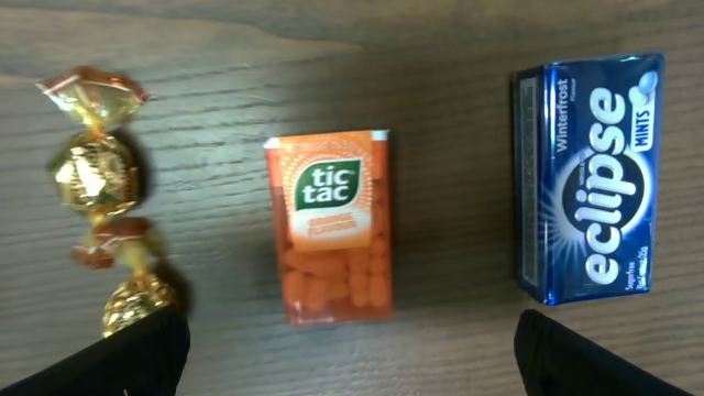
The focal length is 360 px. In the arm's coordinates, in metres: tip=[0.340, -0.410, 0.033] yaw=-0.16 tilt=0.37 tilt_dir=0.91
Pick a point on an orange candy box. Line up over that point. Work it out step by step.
Orange candy box: pixel (329, 229)
Going straight down, the gripper lands at: (337, 297)
Gap right in the picture ≈ -0.002 m
Gap up in the picture ≈ 0.023 m
Picture right, in the arm's axes = (cos(yaw), sin(yaw)) = (cos(-0.16), sin(-0.16)) = (0.987, -0.159)
Picture up, in the arm's axes = (-sin(yaw), cos(yaw)) = (0.159, 0.987)
Move = gap right · picture right + gap up · picture up = -0.002 · (0.987, -0.159) + 0.023 · (0.159, 0.987) = (0.002, 0.023) m
New position = tip + move = (0.340, -0.410) + (0.002, 0.023) = (0.342, -0.387) m
Length of the move = √(0.002² + 0.023²) = 0.023 m
Lined up before the move (within 0.02 m)? 0.023 ≥ 0.02, so no
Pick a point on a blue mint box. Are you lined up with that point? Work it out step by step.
Blue mint box: pixel (592, 176)
Going straight down, the gripper lands at: (337, 297)
Gap right in the picture ≈ 0.078 m
Gap up in the picture ≈ 0.041 m
Picture right, in the arm's axes = (cos(yaw), sin(yaw)) = (cos(-0.16), sin(-0.16)) = (0.987, -0.159)
Picture up, in the arm's axes = (-sin(yaw), cos(yaw)) = (0.159, 0.987)
Move = gap right · picture right + gap up · picture up = 0.078 · (0.987, -0.159) + 0.041 · (0.159, 0.987) = (0.084, 0.028) m
New position = tip + move = (0.340, -0.410) + (0.084, 0.028) = (0.424, -0.382) m
Length of the move = √(0.084² + 0.028²) = 0.089 m
Lined up (within 0.02 m)? 0.089 ≥ 0.02, so no
